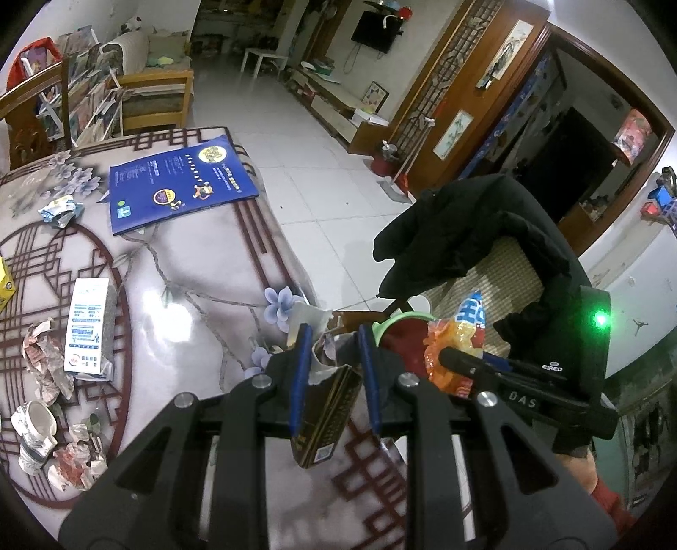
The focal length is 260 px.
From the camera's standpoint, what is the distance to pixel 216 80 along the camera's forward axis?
8.468ft

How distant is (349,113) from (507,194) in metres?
2.35

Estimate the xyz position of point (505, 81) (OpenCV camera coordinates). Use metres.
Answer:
(1.292, -1.409, 1.290)

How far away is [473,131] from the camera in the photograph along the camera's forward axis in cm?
168.2

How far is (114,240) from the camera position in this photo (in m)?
0.27

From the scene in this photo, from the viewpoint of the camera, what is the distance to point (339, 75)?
2760mm

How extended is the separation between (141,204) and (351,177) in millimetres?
1943

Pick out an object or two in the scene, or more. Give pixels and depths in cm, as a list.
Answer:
- torn dark carton [328,417]: 10.1 cm

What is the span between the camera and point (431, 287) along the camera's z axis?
66.3 cm

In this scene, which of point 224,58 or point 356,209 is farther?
point 224,58

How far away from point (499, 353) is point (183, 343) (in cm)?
65.6

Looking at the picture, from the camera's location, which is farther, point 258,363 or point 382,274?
point 382,274

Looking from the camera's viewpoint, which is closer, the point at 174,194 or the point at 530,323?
the point at 174,194

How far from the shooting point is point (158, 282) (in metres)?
0.27

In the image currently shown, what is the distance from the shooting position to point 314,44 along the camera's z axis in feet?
9.62

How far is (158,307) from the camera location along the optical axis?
0.25 m

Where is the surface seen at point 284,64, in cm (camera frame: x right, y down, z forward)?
(-84.4, -326.6, 324.9)

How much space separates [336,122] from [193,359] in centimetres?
272.1
